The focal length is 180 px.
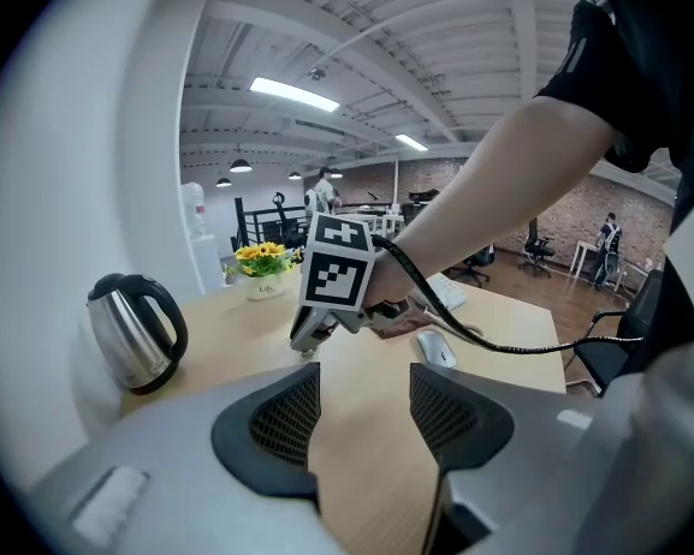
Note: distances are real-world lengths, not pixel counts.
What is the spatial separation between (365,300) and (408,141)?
14.933 ft

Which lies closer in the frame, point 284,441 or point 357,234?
point 284,441

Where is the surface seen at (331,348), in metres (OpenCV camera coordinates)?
(-0.034, 0.151, 0.367)

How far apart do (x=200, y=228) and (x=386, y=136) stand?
4789 mm

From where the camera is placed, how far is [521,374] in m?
0.24

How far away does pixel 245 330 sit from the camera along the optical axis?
42.4cm

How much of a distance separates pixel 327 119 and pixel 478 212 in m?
4.37

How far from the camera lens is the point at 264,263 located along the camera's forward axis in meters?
0.54

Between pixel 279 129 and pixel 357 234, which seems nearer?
pixel 357 234

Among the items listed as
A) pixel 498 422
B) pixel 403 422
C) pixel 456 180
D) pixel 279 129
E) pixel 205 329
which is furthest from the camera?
pixel 279 129

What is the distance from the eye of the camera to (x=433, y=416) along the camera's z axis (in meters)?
0.06

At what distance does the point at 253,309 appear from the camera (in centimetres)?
51.5

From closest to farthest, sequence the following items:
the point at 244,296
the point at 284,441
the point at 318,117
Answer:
1. the point at 284,441
2. the point at 244,296
3. the point at 318,117

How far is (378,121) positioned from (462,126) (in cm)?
189.8

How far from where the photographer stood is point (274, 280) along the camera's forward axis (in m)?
0.57

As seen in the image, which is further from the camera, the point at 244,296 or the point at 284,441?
the point at 244,296

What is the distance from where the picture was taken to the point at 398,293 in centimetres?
20.2

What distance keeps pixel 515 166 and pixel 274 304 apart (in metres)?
0.59

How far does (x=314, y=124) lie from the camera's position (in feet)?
10.89

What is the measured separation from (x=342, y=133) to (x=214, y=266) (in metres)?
4.32

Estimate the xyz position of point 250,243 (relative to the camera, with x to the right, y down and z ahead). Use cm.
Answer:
(-208.7, -74.3, 369.3)

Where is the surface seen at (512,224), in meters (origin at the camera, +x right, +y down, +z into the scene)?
(0.149, -0.050, 0.123)

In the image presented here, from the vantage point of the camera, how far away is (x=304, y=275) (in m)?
0.16
